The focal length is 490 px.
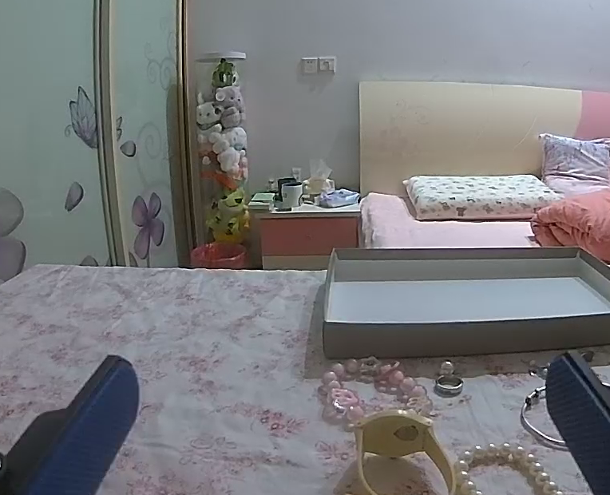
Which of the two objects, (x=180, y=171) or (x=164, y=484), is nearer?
(x=164, y=484)

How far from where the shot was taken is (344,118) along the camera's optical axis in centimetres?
233.7

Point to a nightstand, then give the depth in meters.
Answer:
(307, 223), 2.143 meters

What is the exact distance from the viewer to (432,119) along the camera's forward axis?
224.3 cm

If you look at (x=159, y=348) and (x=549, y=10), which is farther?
(x=549, y=10)

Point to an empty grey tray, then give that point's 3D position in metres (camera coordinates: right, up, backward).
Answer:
(487, 338), at (0.152, -0.078, -0.389)

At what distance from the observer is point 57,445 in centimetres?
7.5

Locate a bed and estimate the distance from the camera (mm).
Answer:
(453, 231), 1791 mm

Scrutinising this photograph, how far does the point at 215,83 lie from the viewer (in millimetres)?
2177

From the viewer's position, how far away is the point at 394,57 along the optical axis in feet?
7.338

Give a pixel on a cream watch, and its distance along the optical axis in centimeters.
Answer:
(401, 470), 27.1 centimeters

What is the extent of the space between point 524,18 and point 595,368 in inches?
91.99

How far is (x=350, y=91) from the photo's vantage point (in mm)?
2301

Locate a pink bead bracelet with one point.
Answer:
(371, 382)

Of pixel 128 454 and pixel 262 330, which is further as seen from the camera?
pixel 262 330

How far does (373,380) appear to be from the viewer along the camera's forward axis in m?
0.375

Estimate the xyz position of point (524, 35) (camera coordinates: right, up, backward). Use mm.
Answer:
(1100, 1074, -2145)

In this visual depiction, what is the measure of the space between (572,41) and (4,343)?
266.8 centimetres

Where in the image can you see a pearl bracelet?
(511, 490)

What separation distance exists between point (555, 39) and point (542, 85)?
0.268m

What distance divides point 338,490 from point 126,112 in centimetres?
172.9

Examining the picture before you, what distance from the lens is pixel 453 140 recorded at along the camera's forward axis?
7.400 ft

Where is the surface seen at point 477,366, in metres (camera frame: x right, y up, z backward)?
(0.141, -0.100, -0.382)
